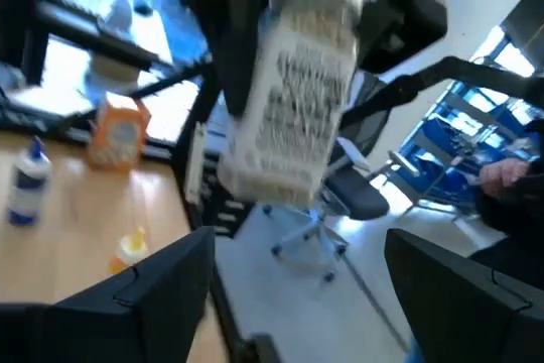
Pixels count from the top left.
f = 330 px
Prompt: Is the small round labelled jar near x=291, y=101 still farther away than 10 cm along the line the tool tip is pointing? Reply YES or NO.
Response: NO

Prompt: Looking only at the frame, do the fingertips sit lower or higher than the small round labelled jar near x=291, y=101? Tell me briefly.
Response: In the frame, the fingertips appear lower than the small round labelled jar near x=291, y=101.

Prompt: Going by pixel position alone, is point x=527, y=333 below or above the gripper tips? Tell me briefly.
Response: Point x=527, y=333 appears below the gripper tips in the frame.

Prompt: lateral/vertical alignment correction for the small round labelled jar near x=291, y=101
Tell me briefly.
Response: The offset is 0.0 cm to the left and 4.1 cm up.

